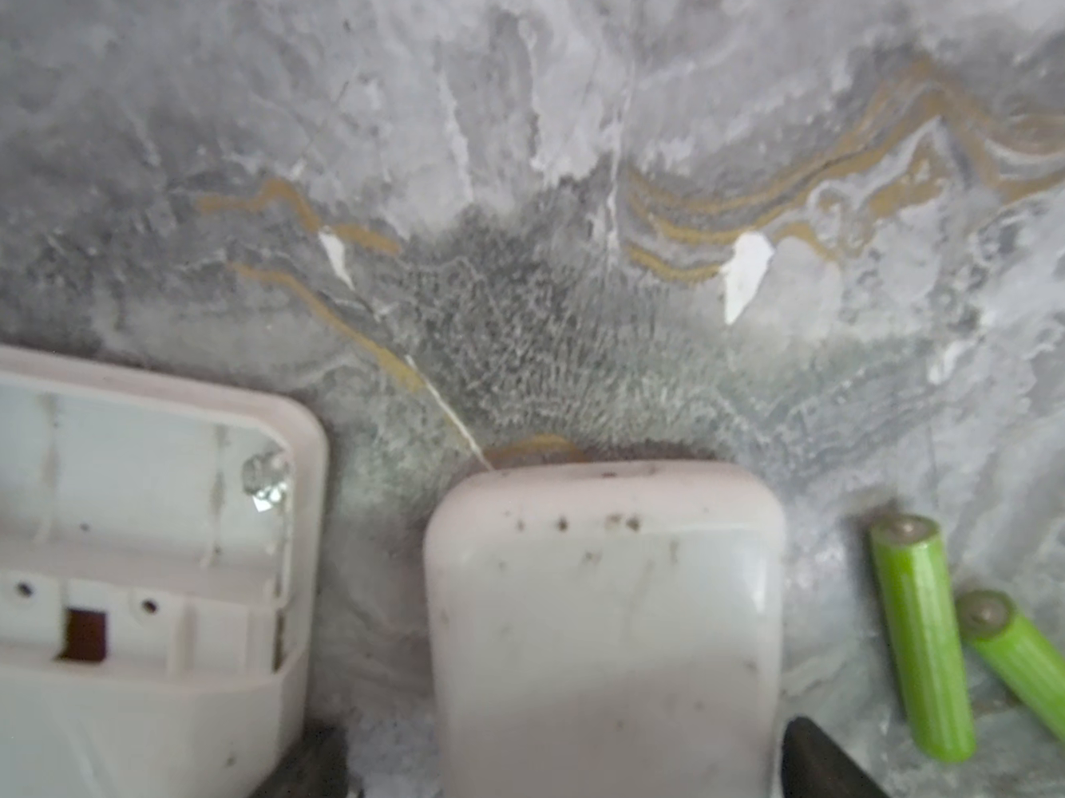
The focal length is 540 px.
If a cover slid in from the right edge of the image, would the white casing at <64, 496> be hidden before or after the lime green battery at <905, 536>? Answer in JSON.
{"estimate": "after"}
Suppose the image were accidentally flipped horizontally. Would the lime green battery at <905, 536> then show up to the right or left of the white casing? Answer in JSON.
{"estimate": "left"}
